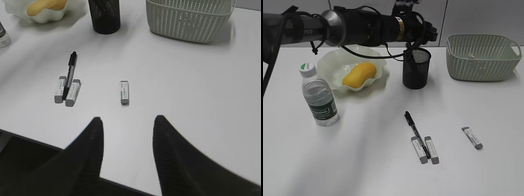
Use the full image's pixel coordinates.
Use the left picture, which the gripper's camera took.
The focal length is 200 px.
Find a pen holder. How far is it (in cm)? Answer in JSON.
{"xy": [106, 16], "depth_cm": 47.5}
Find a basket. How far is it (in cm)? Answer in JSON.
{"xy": [189, 20], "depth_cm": 43.2}
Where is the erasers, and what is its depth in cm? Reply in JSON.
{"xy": [60, 89], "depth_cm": 39.0}
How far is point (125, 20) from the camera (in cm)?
54.5
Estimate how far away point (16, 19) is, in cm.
54.6
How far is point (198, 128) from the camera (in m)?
0.351
